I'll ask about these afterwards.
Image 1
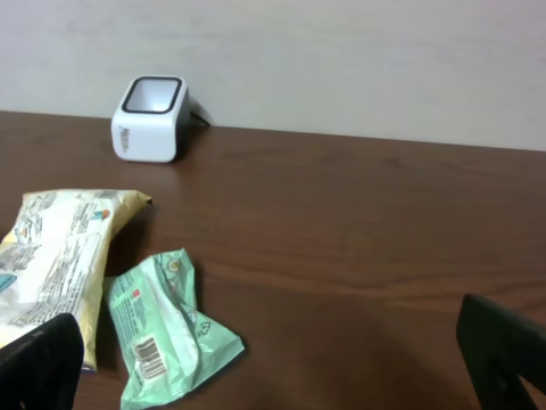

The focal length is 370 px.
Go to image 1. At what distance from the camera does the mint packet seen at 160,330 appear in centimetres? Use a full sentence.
Along the camera's viewing axis, the mint packet seen at 160,330 is 23.4 cm out.

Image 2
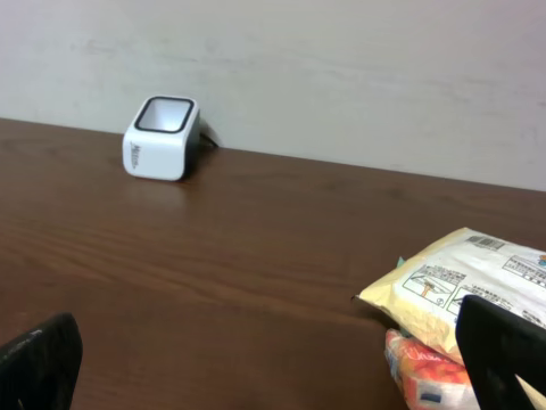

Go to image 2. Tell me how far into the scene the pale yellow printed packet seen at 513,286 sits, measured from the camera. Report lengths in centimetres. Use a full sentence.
In camera coordinates, the pale yellow printed packet seen at 513,286 has a depth of 24.6 cm.

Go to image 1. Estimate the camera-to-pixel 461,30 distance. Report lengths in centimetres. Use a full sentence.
The distance between the lens and pixel 461,30 is 47.9 cm.

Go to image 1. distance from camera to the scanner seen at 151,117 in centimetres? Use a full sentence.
The depth of the scanner seen at 151,117 is 45.9 cm.

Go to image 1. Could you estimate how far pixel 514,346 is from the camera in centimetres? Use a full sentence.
Looking through the camera, pixel 514,346 is about 7.6 cm away.

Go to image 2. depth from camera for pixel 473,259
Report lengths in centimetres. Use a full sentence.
The camera is separated from pixel 473,259 by 27.8 cm.

